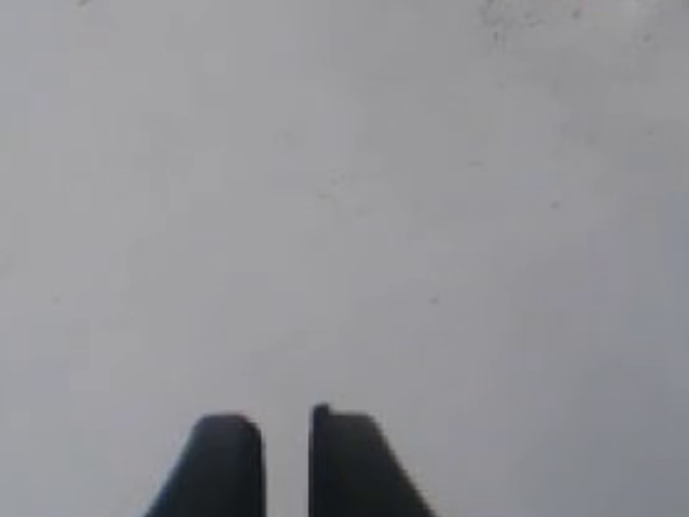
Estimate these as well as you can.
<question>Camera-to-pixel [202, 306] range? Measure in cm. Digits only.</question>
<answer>34.4</answer>
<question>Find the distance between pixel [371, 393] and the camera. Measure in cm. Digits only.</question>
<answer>31.7</answer>
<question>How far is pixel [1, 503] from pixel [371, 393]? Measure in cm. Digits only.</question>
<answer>10.2</answer>
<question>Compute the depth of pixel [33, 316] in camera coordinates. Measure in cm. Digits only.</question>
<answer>35.4</answer>
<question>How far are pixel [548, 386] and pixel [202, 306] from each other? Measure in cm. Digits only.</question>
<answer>9.8</answer>
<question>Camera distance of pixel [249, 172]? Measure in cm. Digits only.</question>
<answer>36.5</answer>
